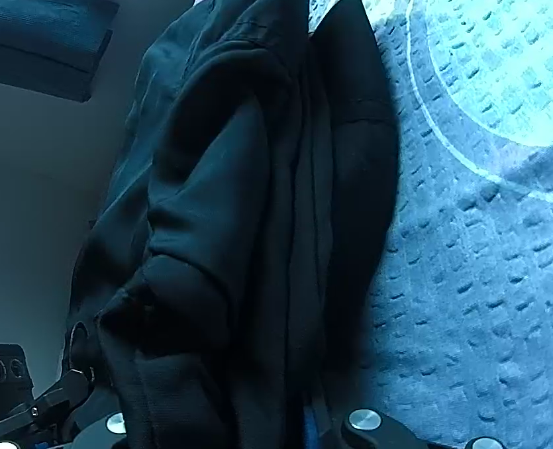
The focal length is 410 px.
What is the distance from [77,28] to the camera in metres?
0.736

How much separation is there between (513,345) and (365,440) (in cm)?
3.9

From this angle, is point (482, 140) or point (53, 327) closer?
point (482, 140)

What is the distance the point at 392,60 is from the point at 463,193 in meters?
0.069

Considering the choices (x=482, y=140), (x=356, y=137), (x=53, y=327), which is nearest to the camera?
(x=482, y=140)

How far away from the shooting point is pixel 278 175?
0.110 metres

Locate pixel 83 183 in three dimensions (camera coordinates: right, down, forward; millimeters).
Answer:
(-702, -155, 1368)

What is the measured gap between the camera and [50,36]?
0.718 m

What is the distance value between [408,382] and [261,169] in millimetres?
70

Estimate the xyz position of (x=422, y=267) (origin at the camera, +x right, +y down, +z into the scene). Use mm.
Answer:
(42, 12, 111)

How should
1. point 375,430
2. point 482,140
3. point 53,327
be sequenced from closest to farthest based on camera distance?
point 375,430 → point 482,140 → point 53,327

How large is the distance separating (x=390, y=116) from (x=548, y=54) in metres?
0.062

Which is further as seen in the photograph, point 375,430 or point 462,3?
point 462,3

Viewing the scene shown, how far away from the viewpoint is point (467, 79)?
108mm

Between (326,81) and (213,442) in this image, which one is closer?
(213,442)

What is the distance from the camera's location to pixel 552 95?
3.14 inches

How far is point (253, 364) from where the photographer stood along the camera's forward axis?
0.091 m

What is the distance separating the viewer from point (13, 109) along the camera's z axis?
3.324 feet

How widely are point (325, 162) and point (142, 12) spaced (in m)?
0.913

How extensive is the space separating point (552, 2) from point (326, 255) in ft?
0.323

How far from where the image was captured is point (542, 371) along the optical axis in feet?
0.225

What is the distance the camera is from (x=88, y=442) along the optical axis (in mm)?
69

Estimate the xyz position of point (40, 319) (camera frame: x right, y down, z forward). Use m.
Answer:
(-0.792, 0.317, 1.185)
